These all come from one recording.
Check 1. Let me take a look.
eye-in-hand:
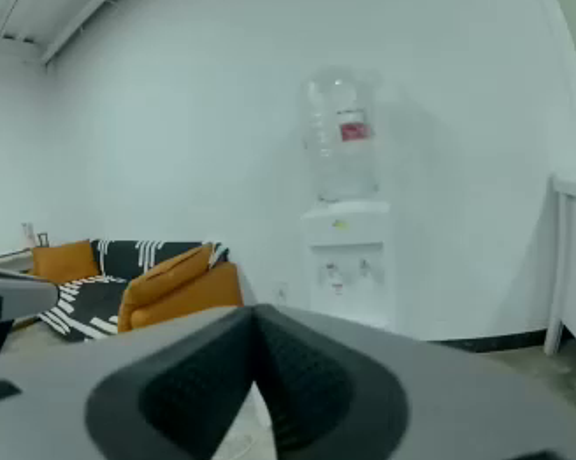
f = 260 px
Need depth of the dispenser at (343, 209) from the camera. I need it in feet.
2.9
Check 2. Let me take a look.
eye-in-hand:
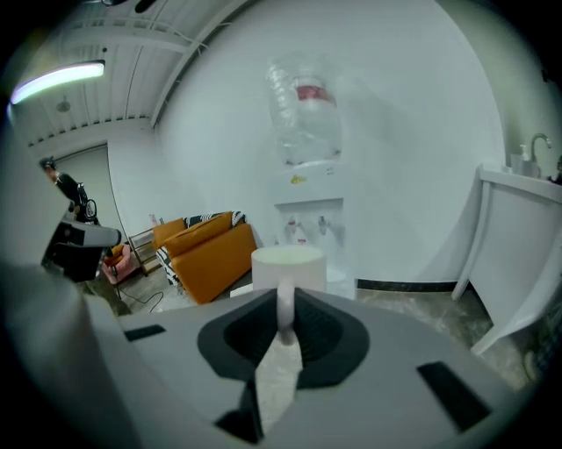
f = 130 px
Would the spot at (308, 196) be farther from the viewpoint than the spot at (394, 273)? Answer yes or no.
No.
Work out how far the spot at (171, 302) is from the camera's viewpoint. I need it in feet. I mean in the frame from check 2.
3.3
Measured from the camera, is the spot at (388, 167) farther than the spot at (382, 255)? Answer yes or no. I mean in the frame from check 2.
No.
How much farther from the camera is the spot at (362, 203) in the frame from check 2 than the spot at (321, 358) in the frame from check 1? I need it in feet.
1.9
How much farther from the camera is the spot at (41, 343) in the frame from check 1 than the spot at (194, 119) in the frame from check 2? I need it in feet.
1.2
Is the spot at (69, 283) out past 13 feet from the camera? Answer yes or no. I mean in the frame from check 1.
No.
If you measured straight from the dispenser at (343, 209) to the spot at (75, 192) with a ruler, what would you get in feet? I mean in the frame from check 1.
8.7
